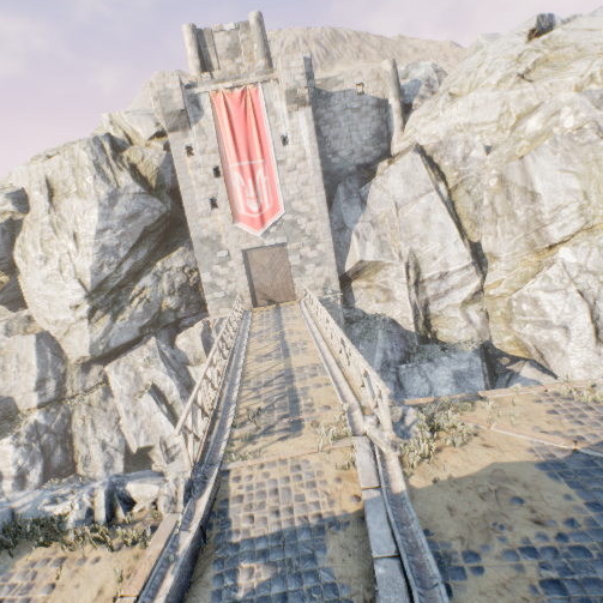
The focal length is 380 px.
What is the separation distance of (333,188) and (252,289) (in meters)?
9.50

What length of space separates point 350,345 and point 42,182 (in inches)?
1044

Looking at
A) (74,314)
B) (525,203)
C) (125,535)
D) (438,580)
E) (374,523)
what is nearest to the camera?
(438,580)

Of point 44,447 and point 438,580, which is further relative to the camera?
point 44,447

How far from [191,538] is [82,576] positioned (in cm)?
178

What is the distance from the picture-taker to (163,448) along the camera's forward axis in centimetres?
2345

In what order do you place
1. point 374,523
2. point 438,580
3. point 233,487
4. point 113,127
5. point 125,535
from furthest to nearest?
point 113,127 → point 233,487 → point 125,535 → point 374,523 → point 438,580

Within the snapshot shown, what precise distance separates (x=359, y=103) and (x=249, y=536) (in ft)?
90.8

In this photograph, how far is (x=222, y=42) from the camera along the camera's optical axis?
2776 centimetres

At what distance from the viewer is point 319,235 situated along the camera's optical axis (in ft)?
83.7

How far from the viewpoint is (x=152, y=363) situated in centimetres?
2462

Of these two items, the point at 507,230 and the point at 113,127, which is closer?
the point at 507,230

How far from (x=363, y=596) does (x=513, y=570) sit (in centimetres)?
206

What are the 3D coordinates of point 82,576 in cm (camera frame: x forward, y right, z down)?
(597, -356, 445)

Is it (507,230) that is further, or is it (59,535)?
(507,230)

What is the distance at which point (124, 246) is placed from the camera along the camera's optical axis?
24.6 m

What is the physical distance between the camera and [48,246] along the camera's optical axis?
985 inches

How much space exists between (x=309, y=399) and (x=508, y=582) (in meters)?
6.33

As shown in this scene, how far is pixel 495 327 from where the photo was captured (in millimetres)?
22263

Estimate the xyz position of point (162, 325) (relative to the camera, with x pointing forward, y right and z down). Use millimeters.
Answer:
(26530, -9824, 1689)

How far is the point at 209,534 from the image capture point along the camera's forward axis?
677cm

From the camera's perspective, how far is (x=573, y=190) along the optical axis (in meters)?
19.3

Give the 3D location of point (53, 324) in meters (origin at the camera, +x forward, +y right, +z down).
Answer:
(25.63, -17.11, 1.57)
